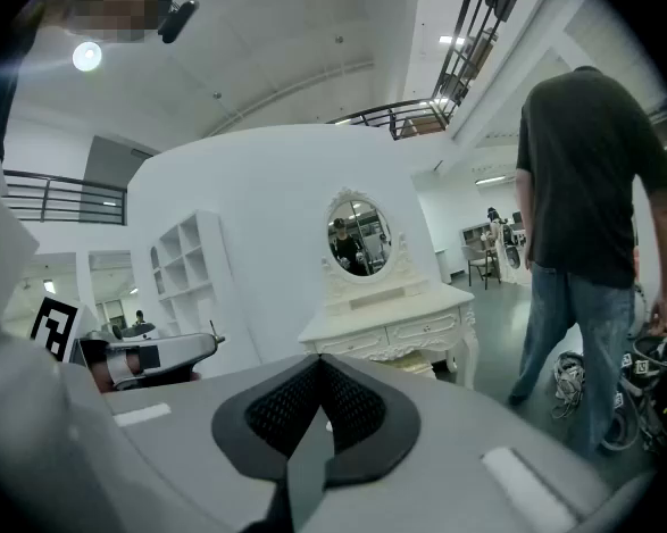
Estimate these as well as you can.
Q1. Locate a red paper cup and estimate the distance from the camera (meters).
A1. No red paper cup visible

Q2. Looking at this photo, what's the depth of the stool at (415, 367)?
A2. Roughly 0.88m

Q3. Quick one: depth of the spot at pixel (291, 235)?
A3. Roughly 1.27m

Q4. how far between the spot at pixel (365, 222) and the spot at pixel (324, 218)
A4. Roughly 0.30m

